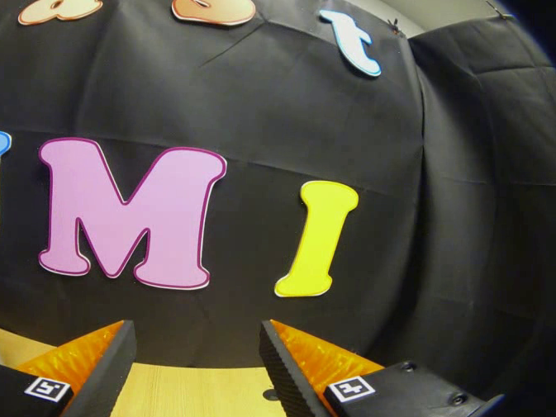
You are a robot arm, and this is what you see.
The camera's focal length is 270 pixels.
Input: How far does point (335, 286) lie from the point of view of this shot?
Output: Approximately 0.638 m
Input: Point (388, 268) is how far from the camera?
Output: Approximately 0.718 m
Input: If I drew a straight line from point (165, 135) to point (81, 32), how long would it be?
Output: Approximately 0.358 m
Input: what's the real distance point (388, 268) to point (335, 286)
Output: Approximately 0.203 m
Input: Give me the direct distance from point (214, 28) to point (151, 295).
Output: Approximately 0.676 m
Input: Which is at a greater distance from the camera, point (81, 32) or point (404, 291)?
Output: Point (404, 291)
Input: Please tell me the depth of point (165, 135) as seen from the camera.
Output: Approximately 0.427 m
